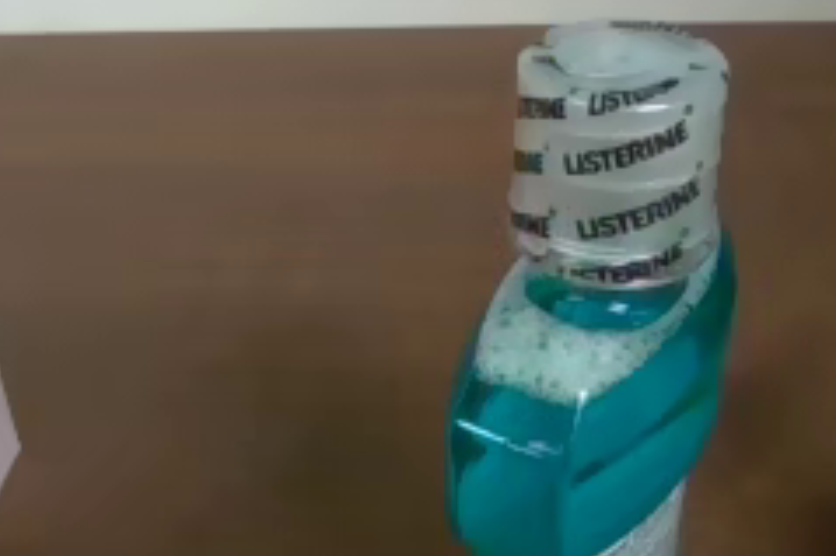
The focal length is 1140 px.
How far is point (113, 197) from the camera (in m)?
0.487
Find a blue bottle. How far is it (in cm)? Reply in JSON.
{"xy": [596, 358], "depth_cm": 17.5}
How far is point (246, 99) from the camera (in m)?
0.563
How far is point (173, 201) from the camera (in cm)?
48.2
